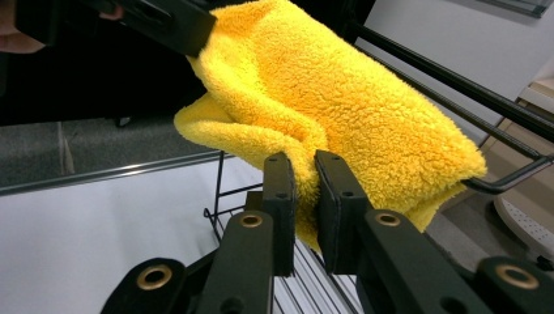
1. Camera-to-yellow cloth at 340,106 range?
114 mm
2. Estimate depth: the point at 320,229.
88 mm
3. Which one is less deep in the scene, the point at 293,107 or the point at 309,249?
the point at 293,107
